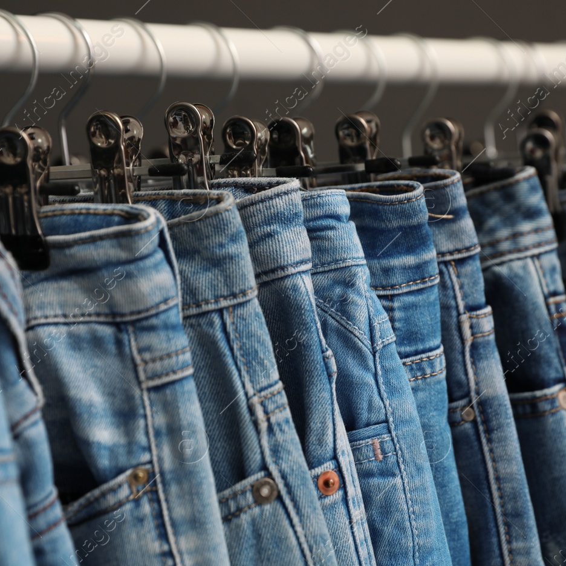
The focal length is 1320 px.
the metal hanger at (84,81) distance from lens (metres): 0.788
